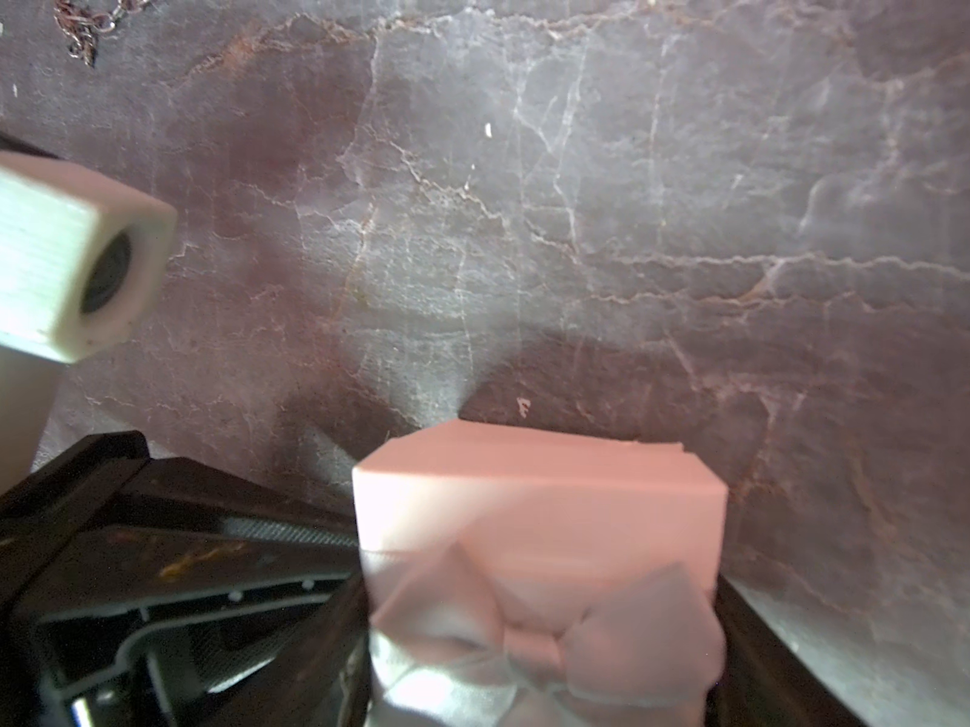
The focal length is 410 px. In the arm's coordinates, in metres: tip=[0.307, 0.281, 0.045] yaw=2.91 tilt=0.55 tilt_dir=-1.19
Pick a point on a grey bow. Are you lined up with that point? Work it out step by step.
Grey bow: at (536, 630)
Where the gripper would land: (528, 588)
Offset right in the picture ≈ 0.008 m
Offset up in the picture ≈ 0.003 m
Picture right, in the arm's axes = (cos(yaw), sin(yaw)) = (cos(2.91), sin(2.91)) = (-0.973, 0.230)
Picture up, in the arm's axes = (-sin(yaw), cos(yaw)) = (-0.230, -0.973)
Move = offset right × picture right + offset up × picture up = 0.008 × (-0.973, 0.230) + 0.003 × (-0.230, -0.973) = (-0.008, -0.001) m
New position = tip + move = (0.307, 0.281) + (-0.008, -0.001) = (0.299, 0.280) m
Length of the move = √((-0.008)² + (-0.001)²) = 0.008 m
Lined up (within 0.02 m)? 0.008 < 0.02, so yes
